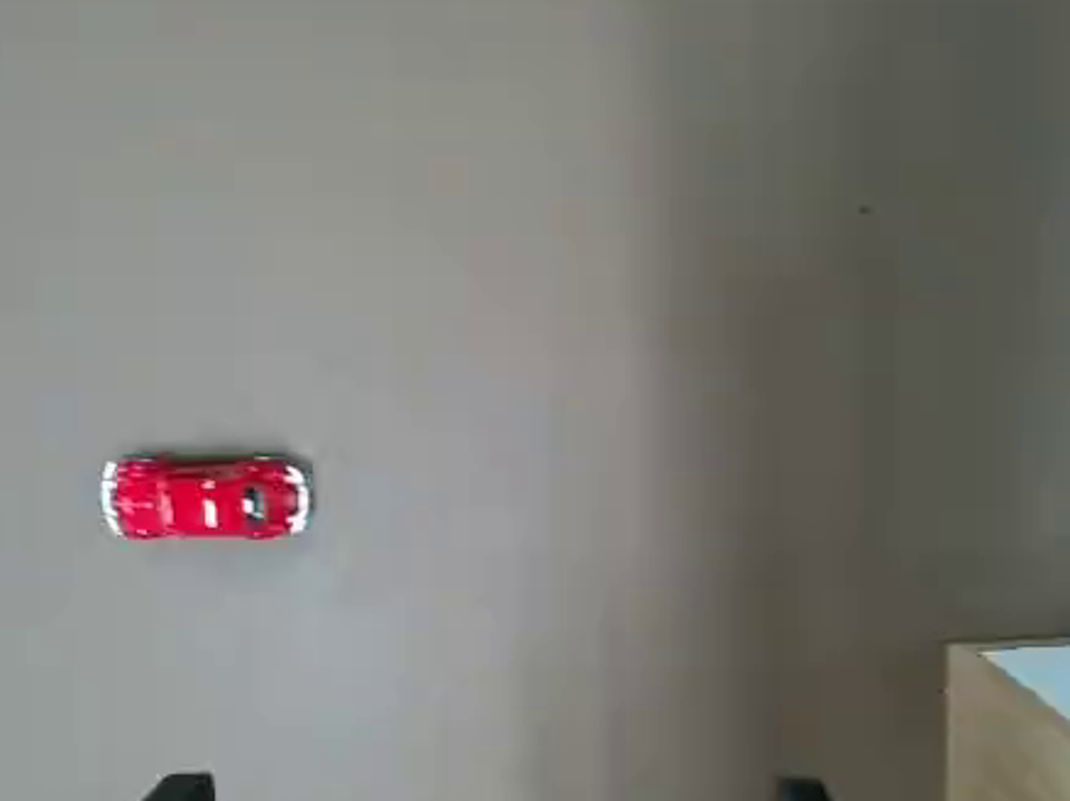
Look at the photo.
gripper aperture needed for the red toy car? Use centimeters. Format: JSON
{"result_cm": 4.2}

Looking at this picture, how long is the red toy car? Use centimeters. Format: JSON
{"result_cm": 11.9}

Let me know the depth of the red toy car. Use centimeters. Format: JSON
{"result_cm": 53.8}

